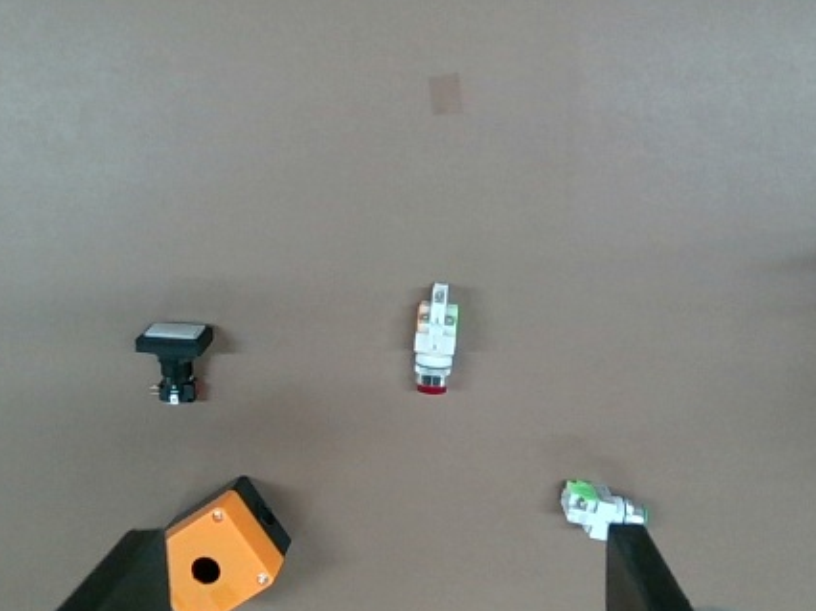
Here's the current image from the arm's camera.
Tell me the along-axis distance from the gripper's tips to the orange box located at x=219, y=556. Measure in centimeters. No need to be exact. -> 36cm
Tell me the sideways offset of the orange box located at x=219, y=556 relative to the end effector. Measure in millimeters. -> 152mm left
